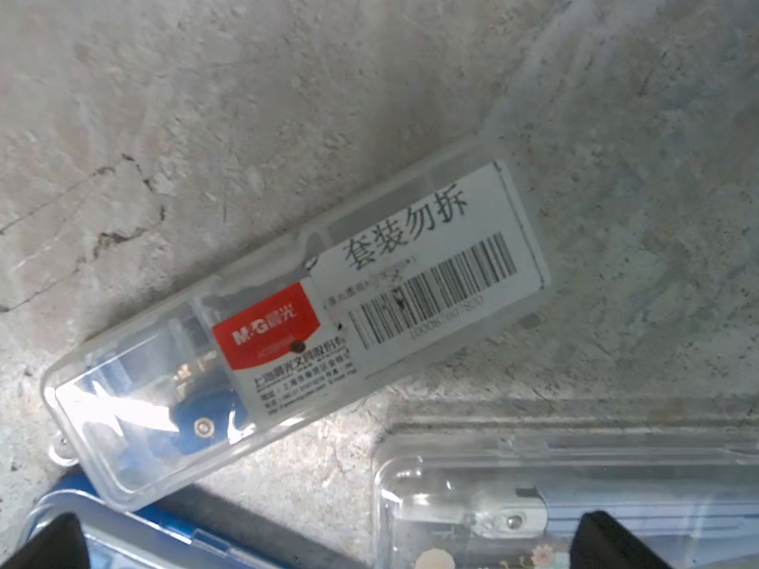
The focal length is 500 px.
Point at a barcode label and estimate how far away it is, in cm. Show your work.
Pixel: (483, 263)
Edge pixels: (357, 331), (509, 251)
Span in pixels = √((509 - 357)² + (331 - 251)²) = 172 px
Real span ≈ 4.5 cm
Distance = focal length · real span / span in pixels = 500 · 4.5 / 172 = 13.1 cm
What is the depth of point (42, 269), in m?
0.136
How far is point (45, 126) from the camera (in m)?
0.129
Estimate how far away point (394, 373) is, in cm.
13.8
